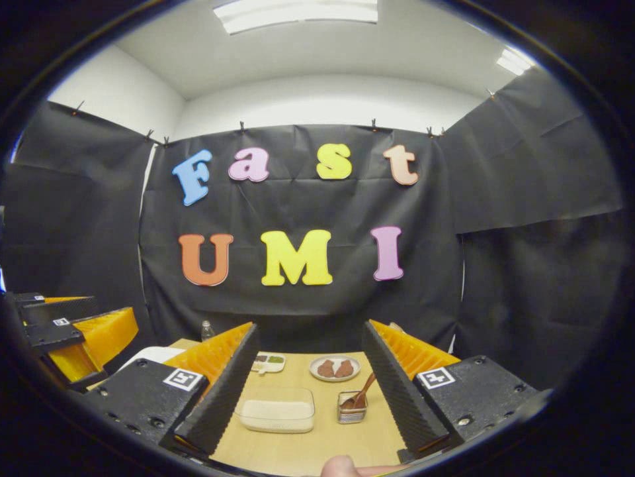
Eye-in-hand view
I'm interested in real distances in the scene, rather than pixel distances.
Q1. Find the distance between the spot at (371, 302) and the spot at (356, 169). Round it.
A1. 84 centimetres

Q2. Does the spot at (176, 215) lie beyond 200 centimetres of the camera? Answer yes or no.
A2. no

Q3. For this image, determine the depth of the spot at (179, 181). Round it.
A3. 101 centimetres

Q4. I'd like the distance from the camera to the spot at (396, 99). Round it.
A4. 153 centimetres

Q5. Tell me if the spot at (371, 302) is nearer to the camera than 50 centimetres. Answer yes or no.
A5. no

